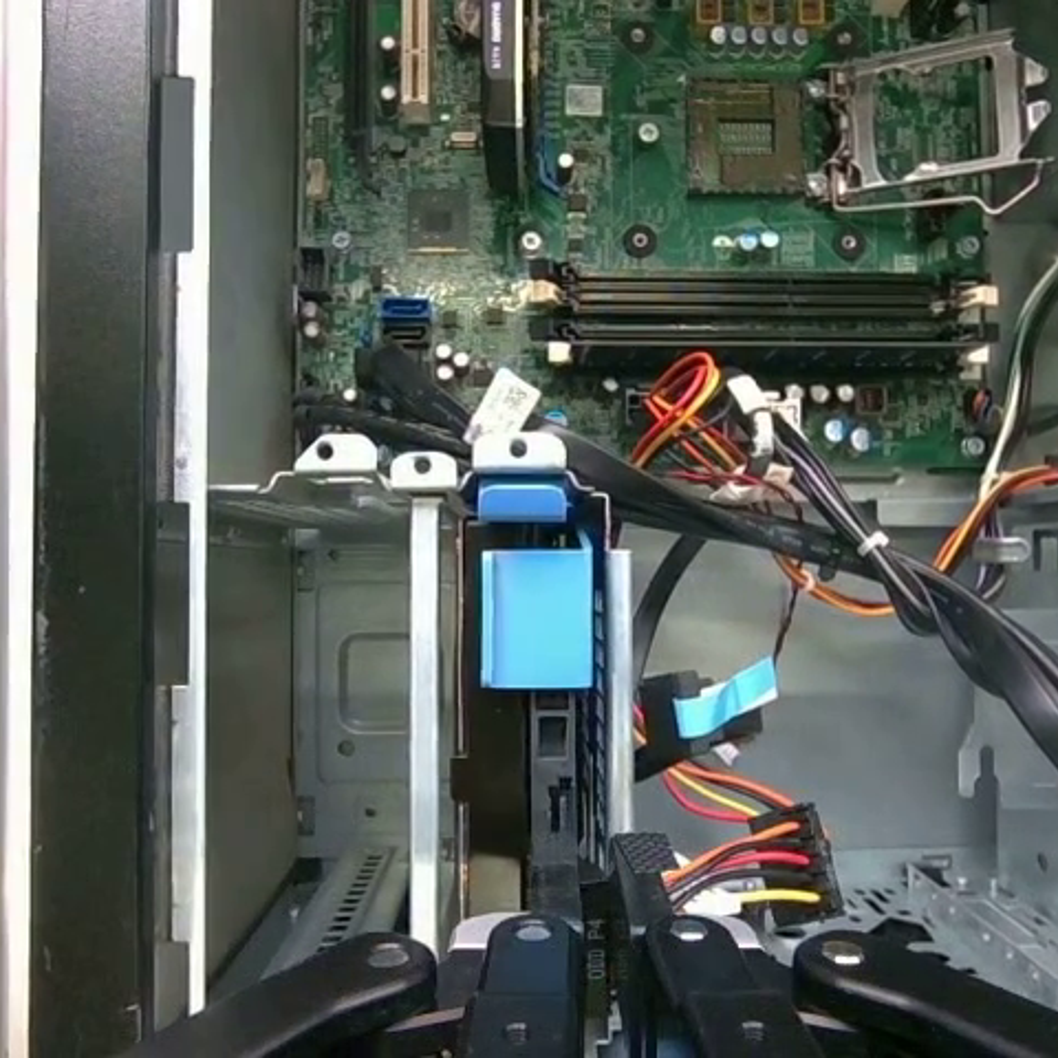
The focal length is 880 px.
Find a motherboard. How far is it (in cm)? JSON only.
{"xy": [567, 192], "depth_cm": 30.9}
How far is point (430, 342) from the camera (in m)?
0.303
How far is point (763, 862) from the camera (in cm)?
18.6
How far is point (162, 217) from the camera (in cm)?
15.2
